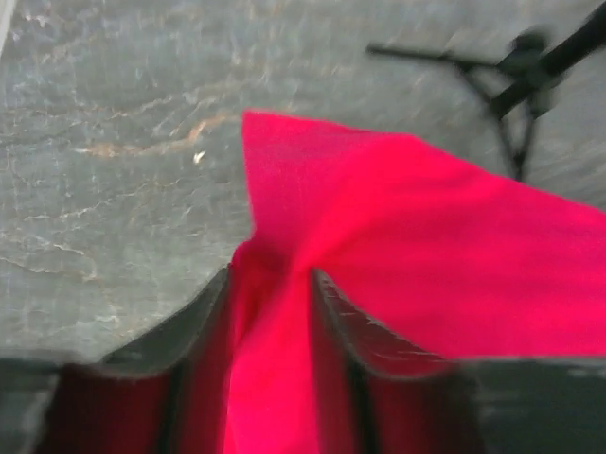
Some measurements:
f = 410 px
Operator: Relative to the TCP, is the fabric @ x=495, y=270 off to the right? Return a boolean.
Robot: True
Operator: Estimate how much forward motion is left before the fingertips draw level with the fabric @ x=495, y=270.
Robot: 2.8 inches more.
